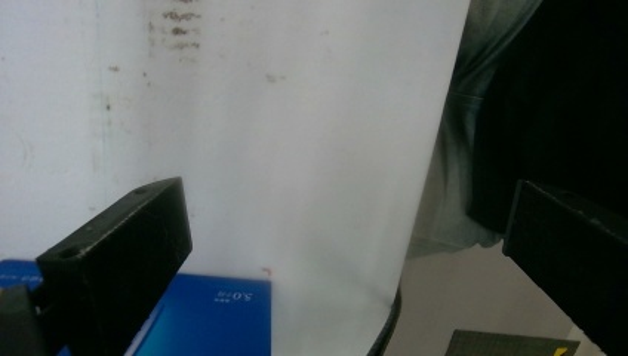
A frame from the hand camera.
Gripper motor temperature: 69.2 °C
Query: What's the z-distance of the spot at x=339, y=189 from the camera? A rough figure will do.
Result: Roughly 31 centimeters
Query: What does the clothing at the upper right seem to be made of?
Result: Fabric, possibly denim
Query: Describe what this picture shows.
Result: Two black gripper fingers are over a scuffed white surface with a blue printed item at the lower left, while someone in dark clothing is at the right beside a pale floor.
Query: Guess how far the spot at x=94, y=40 is from the lens. A rough figure will do.
Result: Roughly 25 centimeters
Query: I want to know how far the blue box at x=211, y=315 is from the camera. A rough figure will do.
Result: Roughly 27 centimeters
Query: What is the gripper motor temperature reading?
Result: 69.2 °C
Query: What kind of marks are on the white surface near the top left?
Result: Dark brownish smudges and specks
Query: Depth estimate for the spot at x=325, y=180, please. A rough figure will do.
Result: Roughly 31 centimeters
